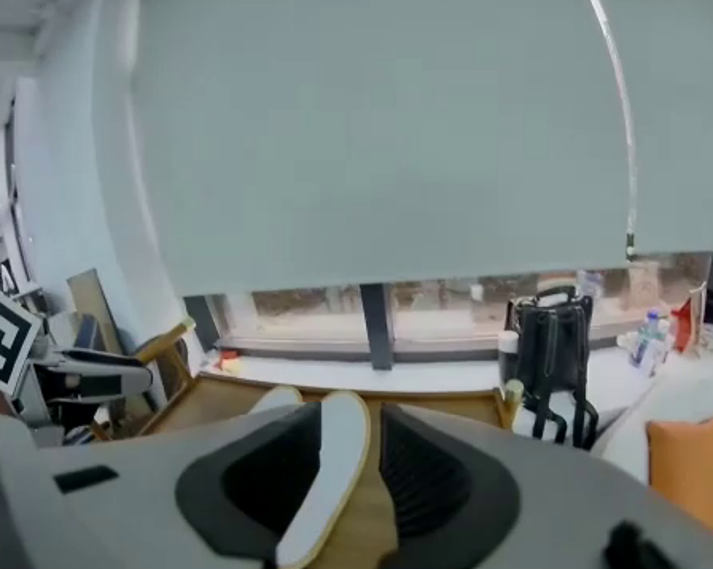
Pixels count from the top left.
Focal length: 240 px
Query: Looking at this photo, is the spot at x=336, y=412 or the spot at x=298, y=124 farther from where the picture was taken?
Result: spot at x=298, y=124
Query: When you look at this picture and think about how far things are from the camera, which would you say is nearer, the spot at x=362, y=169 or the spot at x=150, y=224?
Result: spot at x=362, y=169
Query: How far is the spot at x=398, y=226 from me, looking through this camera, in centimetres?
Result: 64.8
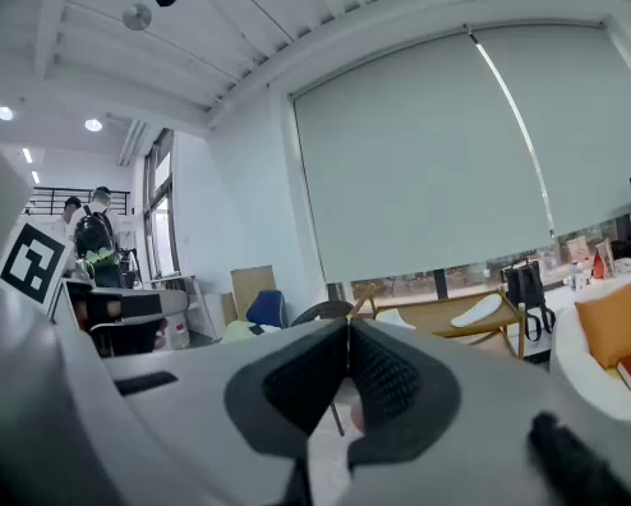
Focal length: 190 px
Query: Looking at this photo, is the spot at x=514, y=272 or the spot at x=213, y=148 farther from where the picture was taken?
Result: spot at x=213, y=148
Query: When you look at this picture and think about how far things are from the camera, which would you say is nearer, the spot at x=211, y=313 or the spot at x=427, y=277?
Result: spot at x=427, y=277
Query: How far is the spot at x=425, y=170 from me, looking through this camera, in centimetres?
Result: 109.4
